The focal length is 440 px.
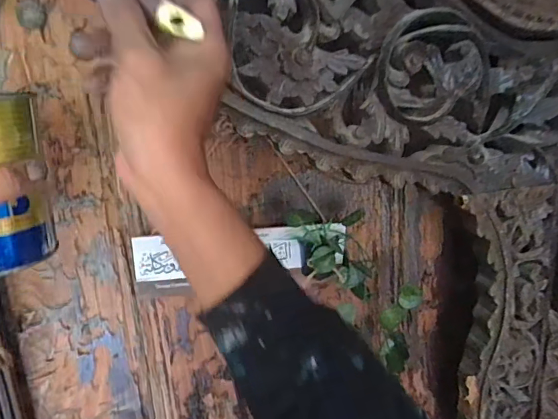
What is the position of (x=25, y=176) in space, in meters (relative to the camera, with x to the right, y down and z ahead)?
(-0.169, -0.022, 0.299)

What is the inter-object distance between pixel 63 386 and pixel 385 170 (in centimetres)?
44.9

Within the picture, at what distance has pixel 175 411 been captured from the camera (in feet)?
1.860

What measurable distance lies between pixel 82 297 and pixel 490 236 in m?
0.460

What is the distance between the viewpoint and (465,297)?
1.945 feet

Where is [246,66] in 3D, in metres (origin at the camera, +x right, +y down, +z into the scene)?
(-0.028, -0.122, 0.381)

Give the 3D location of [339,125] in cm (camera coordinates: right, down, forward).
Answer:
(5.7, -7.9, 41.8)

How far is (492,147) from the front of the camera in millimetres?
462

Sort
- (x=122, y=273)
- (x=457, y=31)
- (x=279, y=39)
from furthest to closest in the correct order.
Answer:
(x=122, y=273) → (x=457, y=31) → (x=279, y=39)

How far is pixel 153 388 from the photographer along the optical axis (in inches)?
21.93

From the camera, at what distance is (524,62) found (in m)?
0.436

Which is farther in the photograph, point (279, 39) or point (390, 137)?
point (390, 137)

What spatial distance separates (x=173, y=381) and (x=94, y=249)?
0.634 feet

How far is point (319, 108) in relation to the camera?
15.86 inches

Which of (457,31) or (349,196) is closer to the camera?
(457,31)

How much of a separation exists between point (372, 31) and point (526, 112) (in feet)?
0.622

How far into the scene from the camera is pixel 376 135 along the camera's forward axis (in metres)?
0.419

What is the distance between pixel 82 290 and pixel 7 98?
26.4 centimetres

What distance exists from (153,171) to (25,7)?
0.300 meters

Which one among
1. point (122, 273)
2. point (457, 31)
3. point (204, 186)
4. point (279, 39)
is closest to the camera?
point (204, 186)

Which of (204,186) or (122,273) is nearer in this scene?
(204,186)

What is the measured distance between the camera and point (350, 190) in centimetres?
54.6

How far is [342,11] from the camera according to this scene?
384 millimetres
